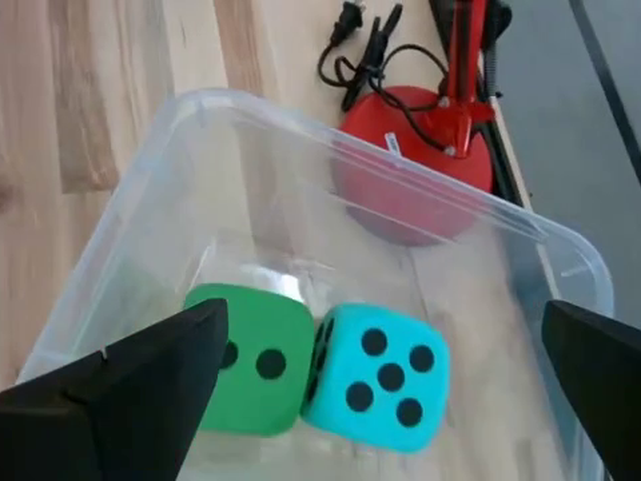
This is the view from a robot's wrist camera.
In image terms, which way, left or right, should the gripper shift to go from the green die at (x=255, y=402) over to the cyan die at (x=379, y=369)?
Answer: Right
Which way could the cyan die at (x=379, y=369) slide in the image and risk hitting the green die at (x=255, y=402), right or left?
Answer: Left
